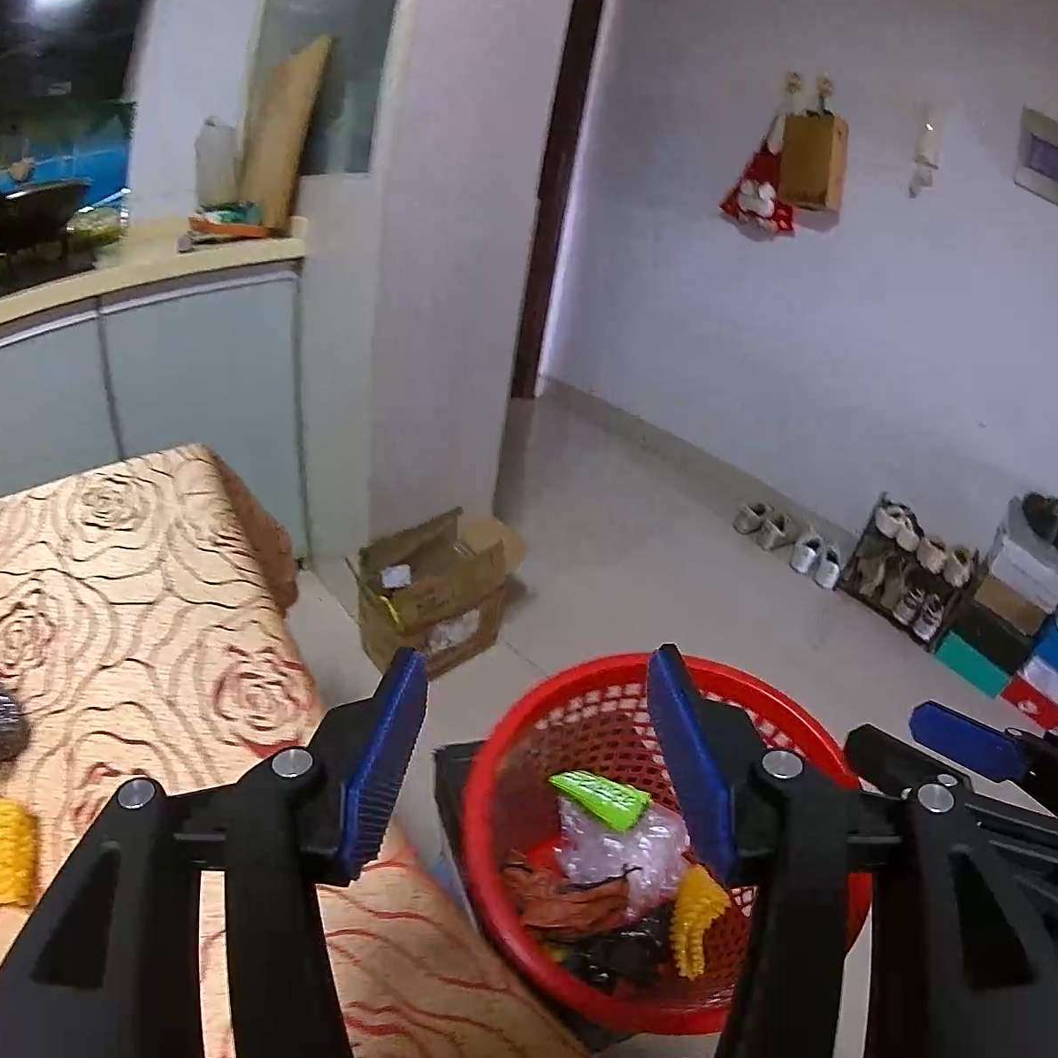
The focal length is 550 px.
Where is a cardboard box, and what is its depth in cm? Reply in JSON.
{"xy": [446, 616], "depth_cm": 100.8}
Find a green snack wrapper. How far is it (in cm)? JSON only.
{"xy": [618, 803], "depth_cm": 28.0}
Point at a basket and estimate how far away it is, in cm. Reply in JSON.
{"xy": [584, 719], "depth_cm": 29.5}
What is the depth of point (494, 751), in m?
0.23
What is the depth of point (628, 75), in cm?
158.5
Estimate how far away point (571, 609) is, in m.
1.32
